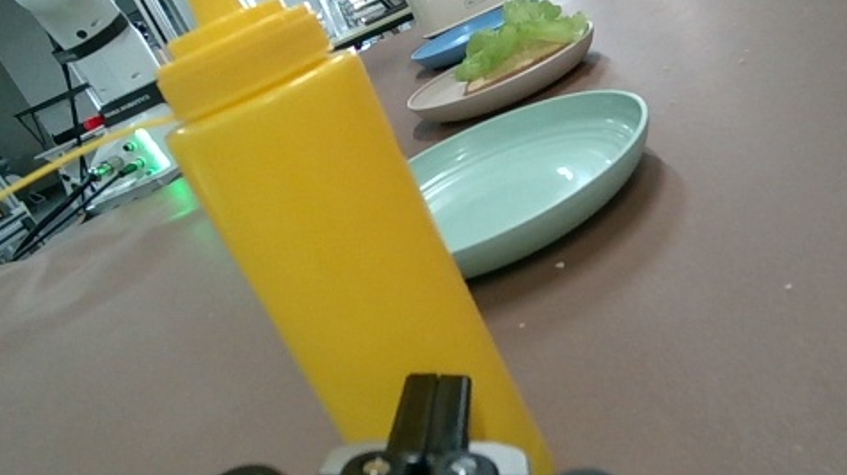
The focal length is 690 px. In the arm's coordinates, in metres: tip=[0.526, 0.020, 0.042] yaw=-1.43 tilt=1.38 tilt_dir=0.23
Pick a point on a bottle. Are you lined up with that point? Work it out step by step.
Bottle: pixel (314, 207)
Spot straight below the gripper: (441, 417)
Offset right in the image ≈ 0.009 m (as if seen from straight overhead; perspective puts the point's pixel left of the landing spot)
Offset up in the image ≈ -0.023 m (as if seen from straight overhead; perspective puts the point's pixel above the landing spot)
Image right, in the arm's axes = (cos(yaw), sin(yaw)) = (cos(-1.43), sin(-1.43)) = (0.140, -0.990)
Image up, in the arm's axes = (-sin(yaw), cos(yaw)) = (0.990, 0.140)
Move = offset right * image right + offset up * image up = 0.009 * (0.140, -0.990) + (-0.023) * (0.990, 0.140) = (-0.022, -0.012) m
Goal = tip + move = (0.526, 0.020) + (-0.022, -0.012) = (0.504, 0.008) m
Distance to move = sqrt((-0.022)^2 + (-0.012)^2) = 0.025 m
Lined up (within 0.02 m)? 0.025 >= 0.02, so no
